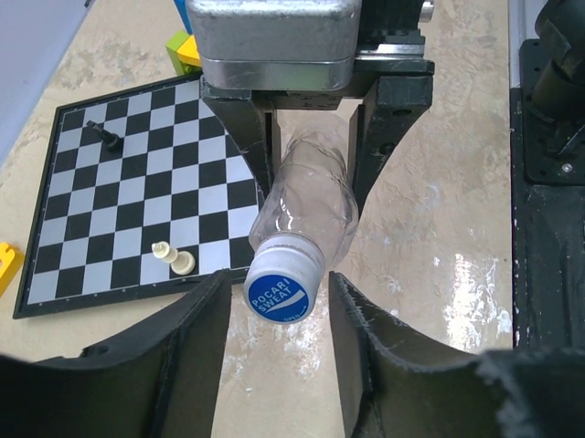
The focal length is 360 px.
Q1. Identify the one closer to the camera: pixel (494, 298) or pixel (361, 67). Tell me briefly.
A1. Pixel (361, 67), it seems.

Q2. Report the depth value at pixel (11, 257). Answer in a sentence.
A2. It's about 44.8 centimeters away.

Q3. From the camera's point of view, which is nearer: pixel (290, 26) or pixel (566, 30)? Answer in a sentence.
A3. It's pixel (290, 26).

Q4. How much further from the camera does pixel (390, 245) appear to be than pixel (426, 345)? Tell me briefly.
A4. Looks like 30.5 centimeters.

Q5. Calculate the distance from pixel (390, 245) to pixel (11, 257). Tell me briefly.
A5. ~46.9 centimeters

